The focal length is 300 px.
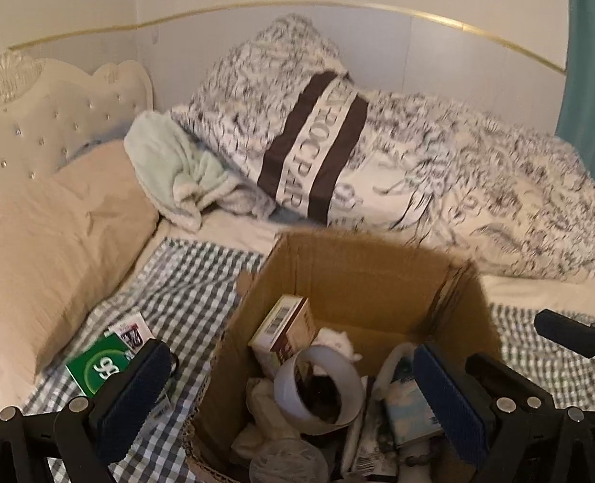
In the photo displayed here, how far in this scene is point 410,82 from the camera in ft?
3.27

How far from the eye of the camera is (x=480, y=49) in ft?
2.68

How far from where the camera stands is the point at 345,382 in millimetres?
265

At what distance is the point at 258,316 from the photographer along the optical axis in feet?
0.90

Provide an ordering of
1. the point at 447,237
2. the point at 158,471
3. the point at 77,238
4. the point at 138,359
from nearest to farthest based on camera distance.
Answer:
the point at 138,359 → the point at 158,471 → the point at 77,238 → the point at 447,237

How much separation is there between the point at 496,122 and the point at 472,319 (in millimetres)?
658

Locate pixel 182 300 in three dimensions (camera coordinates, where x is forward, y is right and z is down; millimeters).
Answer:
(417, -173, 88)

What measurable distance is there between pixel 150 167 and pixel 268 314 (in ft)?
1.40

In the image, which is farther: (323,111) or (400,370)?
(323,111)

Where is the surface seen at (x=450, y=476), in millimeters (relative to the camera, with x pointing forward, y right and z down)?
(182, 146, 216)

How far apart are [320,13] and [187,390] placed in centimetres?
129.6

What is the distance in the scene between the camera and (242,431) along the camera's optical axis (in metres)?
0.25

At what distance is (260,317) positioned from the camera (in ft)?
0.92

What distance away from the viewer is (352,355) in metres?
0.29

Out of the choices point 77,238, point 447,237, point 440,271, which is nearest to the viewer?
point 440,271

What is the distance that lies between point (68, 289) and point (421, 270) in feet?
1.50

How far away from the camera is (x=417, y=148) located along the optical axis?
49.5 cm

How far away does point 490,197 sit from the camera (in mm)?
474

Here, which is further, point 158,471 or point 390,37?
point 390,37

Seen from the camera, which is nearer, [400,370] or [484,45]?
[400,370]

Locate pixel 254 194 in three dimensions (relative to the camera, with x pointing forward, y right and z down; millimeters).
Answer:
(592, -88, -97)

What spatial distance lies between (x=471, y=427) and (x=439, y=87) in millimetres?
1242

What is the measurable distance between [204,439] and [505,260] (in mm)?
570
